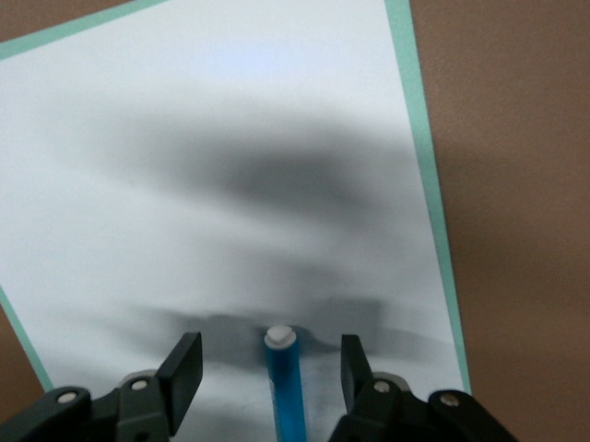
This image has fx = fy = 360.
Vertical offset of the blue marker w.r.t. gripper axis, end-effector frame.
down: 2.0 centimeters
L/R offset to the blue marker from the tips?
right: 0.4 centimeters
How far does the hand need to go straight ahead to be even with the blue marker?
0.5 centimeters
